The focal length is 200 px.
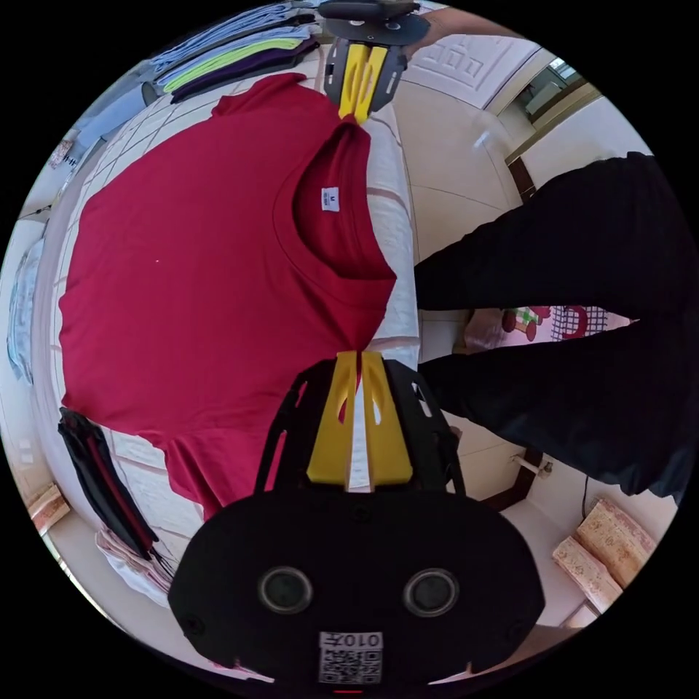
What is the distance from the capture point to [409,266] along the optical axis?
23.2cm

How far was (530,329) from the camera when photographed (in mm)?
503

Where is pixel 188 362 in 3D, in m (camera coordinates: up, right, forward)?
(-0.008, -0.201, 0.201)

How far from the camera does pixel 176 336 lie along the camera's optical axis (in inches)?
7.72

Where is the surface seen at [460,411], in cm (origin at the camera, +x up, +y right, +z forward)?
(-12.2, 23.8, 40.5)

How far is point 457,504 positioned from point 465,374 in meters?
0.405

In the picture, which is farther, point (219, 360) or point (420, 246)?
point (420, 246)

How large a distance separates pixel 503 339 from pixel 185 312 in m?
0.747

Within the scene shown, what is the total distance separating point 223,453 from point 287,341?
0.566ft

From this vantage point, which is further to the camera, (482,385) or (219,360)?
(482,385)

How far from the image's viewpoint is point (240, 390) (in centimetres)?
21.0

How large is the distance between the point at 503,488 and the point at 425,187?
2.119 metres

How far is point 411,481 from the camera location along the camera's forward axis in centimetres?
6.1

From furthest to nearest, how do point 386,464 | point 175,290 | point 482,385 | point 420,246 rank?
1. point 420,246
2. point 482,385
3. point 175,290
4. point 386,464

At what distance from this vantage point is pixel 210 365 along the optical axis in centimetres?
20.4

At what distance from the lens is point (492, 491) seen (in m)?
1.126

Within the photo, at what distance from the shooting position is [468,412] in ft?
1.247

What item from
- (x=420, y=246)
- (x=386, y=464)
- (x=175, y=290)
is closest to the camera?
(x=386, y=464)

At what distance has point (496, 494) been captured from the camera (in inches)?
44.43

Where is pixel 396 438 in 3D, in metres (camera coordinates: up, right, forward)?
(-0.032, 0.017, 0.074)

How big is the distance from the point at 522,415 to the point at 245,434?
1.330ft

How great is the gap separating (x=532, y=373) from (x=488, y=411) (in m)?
0.115

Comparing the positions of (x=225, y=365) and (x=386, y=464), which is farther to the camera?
(x=225, y=365)
